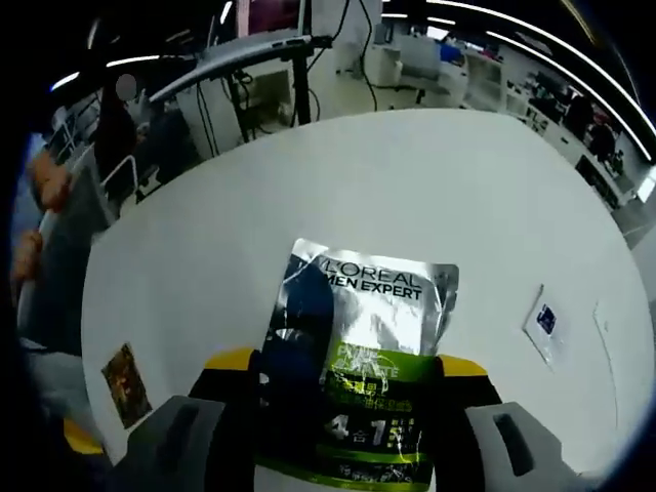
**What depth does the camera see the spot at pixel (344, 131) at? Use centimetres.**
25.1

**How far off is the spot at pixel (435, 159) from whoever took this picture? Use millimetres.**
227

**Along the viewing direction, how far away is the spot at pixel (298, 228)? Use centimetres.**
16.7

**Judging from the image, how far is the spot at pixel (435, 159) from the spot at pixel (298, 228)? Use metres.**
0.185

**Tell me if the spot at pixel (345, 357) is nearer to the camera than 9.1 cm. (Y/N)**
N

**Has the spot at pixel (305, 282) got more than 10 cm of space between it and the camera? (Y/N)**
Y

